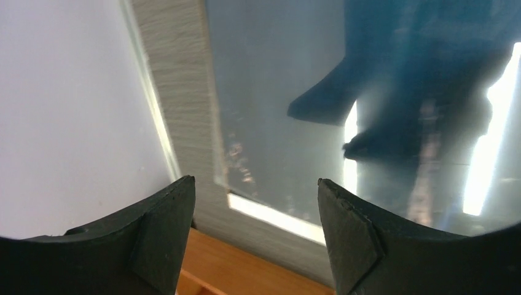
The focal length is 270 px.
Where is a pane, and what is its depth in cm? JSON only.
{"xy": [384, 77], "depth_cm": 13.0}
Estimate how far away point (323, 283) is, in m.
0.229
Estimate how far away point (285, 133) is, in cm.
17.8
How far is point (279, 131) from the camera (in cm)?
18.0
